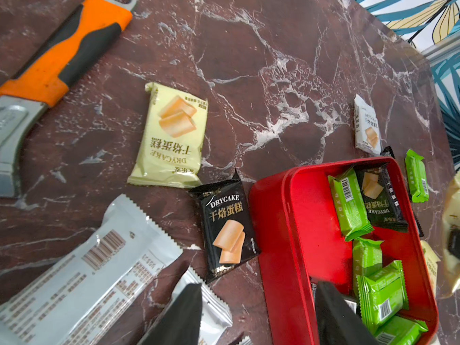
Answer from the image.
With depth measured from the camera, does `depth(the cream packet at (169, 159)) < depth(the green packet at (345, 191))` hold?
yes
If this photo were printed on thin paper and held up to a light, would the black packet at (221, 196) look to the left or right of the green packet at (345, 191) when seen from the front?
left
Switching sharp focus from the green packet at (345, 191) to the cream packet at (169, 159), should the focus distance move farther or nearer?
nearer
